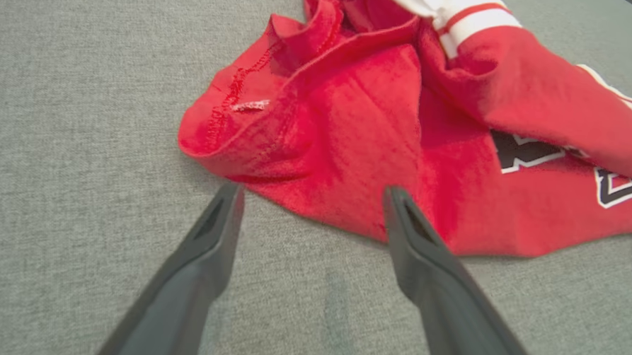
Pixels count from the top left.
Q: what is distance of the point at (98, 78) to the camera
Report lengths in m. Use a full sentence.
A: From where the picture was taken, the point at (98, 78) is about 0.16 meters away.
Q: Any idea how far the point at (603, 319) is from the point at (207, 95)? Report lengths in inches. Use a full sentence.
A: The point at (603, 319) and the point at (207, 95) sit about 9 inches from each other.
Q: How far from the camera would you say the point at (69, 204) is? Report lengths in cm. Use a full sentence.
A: Measured from the camera, the point at (69, 204) is 12 centimeters away.
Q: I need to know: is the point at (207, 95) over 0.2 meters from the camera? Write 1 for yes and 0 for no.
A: 0
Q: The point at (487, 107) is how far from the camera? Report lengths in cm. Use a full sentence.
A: The distance from the camera to the point at (487, 107) is 15 centimeters.
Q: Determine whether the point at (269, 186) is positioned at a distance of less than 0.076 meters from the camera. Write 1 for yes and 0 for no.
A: 0
